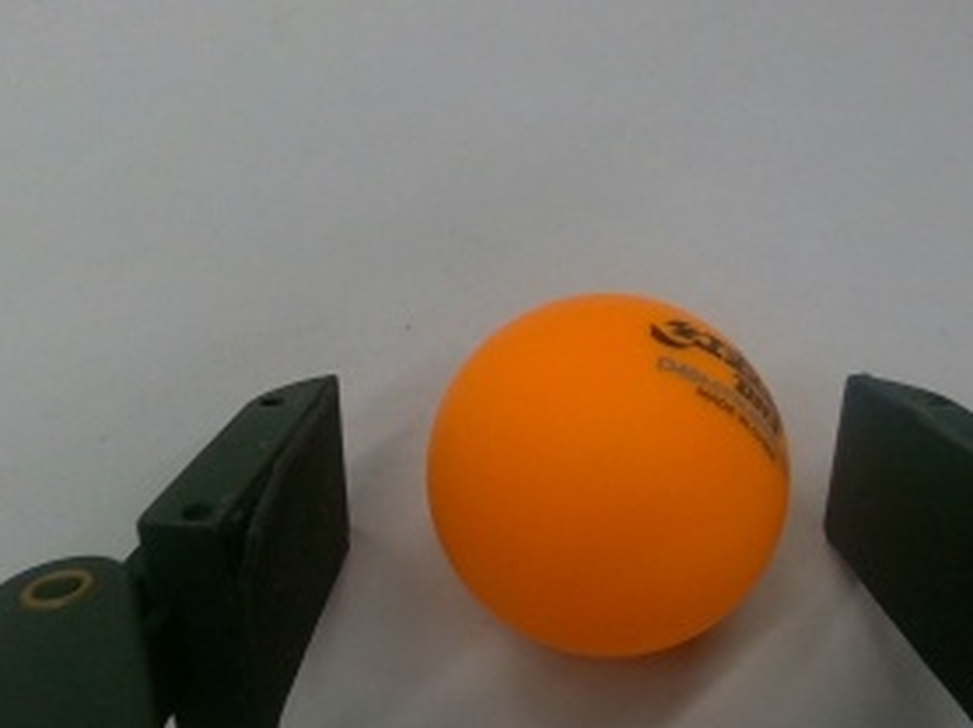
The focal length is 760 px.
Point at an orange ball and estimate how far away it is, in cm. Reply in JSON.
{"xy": [610, 456], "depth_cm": 7.2}
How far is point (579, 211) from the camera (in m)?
0.134
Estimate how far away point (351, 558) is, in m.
0.105
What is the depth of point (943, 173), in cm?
13.7
